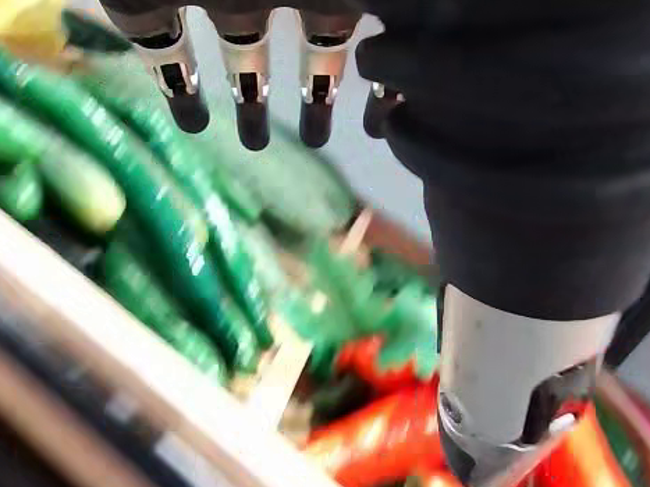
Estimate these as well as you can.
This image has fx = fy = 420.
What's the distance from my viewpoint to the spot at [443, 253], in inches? 2.8 inches
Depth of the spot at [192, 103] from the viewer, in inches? 6.2 inches
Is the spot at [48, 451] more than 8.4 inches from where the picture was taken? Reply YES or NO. NO
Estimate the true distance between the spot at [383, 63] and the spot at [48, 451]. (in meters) 0.165 meters
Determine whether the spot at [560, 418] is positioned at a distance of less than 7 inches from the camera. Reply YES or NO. YES
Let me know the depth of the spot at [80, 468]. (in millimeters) 138 millimeters
